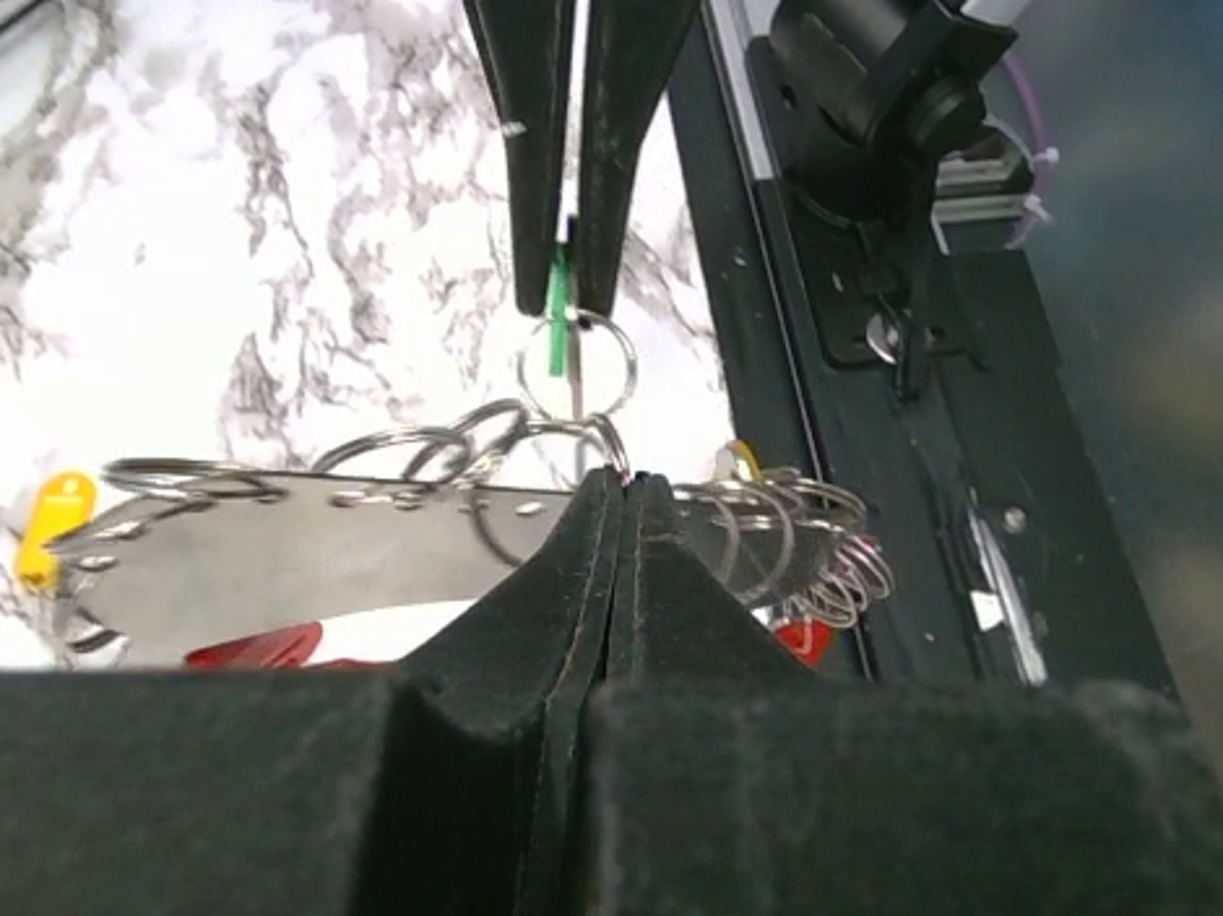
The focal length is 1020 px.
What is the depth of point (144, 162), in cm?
48.5
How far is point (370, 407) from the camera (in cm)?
44.1
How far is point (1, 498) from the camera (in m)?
0.41
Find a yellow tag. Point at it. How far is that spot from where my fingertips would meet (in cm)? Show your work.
Where the fingertips would meet: pixel (629, 497), depth: about 14.9 cm
Yellow tag: pixel (61, 506), depth: about 40.5 cm
Ahead = object depth - fingertip depth = 40.5 - 14.9 = 25.6 cm
Right of the fingertips: about -23.9 cm
Down from the fingertips: about 3.6 cm
Distance = sqrt(ahead^2 + right^2 + down^2) = sqrt(25.6^2 + (-23.9)^2 + 3.6^2) = 35.2 cm
